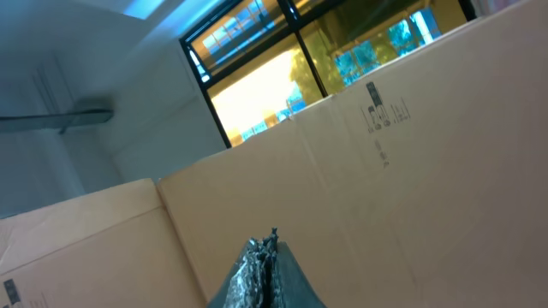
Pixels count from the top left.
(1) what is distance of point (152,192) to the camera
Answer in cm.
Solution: I'd say 124.3 centimetres.
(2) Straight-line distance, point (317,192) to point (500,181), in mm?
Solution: About 453 millimetres, straight-line.
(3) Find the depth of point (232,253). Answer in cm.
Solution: It's about 105.7 centimetres away.
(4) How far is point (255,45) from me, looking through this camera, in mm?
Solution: Close to 3009 millimetres.
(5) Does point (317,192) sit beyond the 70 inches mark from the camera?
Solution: Nope
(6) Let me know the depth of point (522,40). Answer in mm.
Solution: Close to 585 millimetres.
